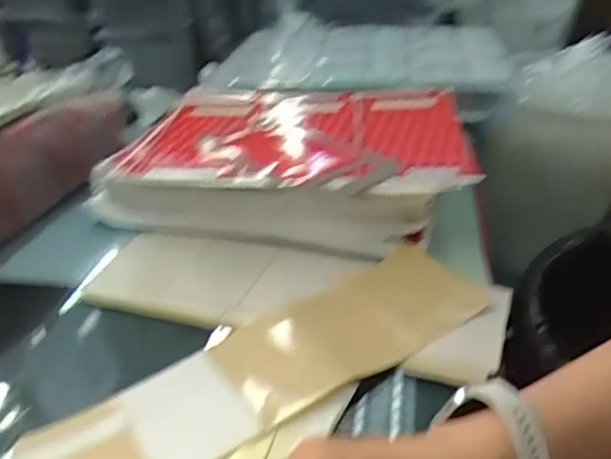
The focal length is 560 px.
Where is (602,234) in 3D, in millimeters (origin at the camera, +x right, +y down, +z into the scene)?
(484, 7, 913)

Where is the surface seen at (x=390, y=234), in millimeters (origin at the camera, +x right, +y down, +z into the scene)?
(74, 5, 487)

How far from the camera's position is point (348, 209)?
18.67 inches

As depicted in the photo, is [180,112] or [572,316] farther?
[572,316]

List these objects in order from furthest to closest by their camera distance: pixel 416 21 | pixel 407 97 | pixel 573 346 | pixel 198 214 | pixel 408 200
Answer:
pixel 416 21, pixel 573 346, pixel 407 97, pixel 198 214, pixel 408 200

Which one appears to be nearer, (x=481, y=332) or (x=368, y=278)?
(x=481, y=332)

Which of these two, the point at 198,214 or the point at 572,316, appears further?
the point at 572,316

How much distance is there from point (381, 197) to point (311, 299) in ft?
0.333

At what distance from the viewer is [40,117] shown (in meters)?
0.572

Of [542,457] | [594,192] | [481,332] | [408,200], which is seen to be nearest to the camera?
[542,457]

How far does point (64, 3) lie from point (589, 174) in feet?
4.465

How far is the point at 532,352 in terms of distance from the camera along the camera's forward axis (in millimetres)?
680

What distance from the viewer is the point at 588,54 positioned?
5.480ft

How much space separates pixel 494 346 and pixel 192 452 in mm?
223

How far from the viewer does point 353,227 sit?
491mm

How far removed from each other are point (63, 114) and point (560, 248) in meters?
0.729

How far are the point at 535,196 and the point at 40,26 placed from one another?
4.019 ft

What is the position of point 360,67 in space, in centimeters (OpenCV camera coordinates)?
(7.7, -22.9, 79.0)

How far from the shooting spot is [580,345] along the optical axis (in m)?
0.818

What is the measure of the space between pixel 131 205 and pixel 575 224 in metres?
1.422

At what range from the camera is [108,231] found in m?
0.563

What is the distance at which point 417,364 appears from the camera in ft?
1.291

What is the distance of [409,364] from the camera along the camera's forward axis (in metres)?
0.393
